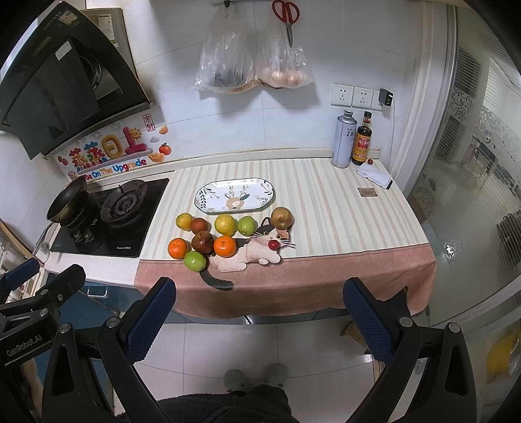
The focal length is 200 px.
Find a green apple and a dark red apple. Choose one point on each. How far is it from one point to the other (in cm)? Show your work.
Green apple: at (194, 260), depth ≈ 51.8 cm
Dark red apple: at (203, 241), depth ≈ 54.3 cm
Difference in the image plane ≈ 5.4 cm
Depth difference = 54.3 - 51.8 = 2.5 cm
Straight-line distance = √(difference in the image plane² + depth difference²) = √(5.4² + 2.5²) = 6.0 cm
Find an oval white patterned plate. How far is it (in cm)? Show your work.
Position in the image: (248, 194)
Edge pixels: (194, 199), (273, 192)
Span in the image = √((273 - 194)² + (199 - 192)²) = 79 px
True span ≈ 28.5 cm
Depth = focal length × true span / span in the image = 200 × 28.5 / 79 = 72.2 cm
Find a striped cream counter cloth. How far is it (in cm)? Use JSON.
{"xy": [344, 234], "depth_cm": 58.7}
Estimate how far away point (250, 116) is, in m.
0.709
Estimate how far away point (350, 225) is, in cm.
60.4
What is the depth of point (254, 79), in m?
0.552
